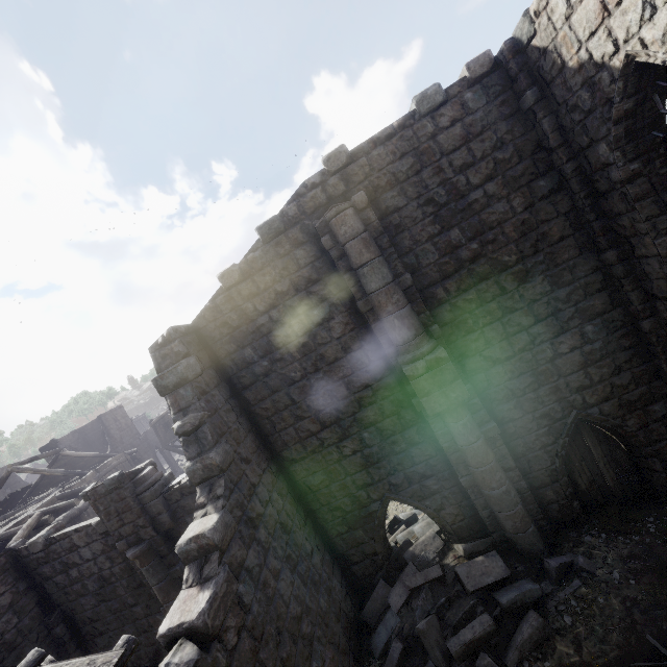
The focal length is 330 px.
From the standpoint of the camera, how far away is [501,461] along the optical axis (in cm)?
790

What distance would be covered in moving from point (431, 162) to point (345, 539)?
971 centimetres

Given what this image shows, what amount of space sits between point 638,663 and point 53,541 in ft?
46.7

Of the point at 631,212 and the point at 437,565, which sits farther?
the point at 437,565

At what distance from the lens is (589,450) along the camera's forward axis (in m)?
8.17

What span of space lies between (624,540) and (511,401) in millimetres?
3689

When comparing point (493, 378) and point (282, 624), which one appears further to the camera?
point (493, 378)

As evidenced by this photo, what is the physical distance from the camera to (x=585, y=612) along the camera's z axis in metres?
6.47

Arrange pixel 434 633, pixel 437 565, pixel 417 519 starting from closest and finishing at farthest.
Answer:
1. pixel 434 633
2. pixel 437 565
3. pixel 417 519

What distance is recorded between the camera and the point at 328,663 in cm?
673

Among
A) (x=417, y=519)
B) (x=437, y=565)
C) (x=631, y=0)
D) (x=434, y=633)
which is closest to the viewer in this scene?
(x=631, y=0)

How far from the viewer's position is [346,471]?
28.7 ft

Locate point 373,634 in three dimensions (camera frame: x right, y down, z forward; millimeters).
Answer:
(963, 7220, 8008)

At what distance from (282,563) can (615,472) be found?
8.17 metres

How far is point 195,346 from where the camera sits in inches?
324

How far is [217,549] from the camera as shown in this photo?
5672mm

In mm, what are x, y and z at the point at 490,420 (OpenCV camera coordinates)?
(3660, 2030, 7781)

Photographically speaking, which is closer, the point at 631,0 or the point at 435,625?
the point at 631,0

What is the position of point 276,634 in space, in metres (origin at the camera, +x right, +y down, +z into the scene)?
(-1.00, 5.30, 5.88)

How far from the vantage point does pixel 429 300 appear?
25.7 ft

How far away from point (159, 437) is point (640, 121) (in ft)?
128

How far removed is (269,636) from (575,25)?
1124 cm

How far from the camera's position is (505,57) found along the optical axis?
673cm
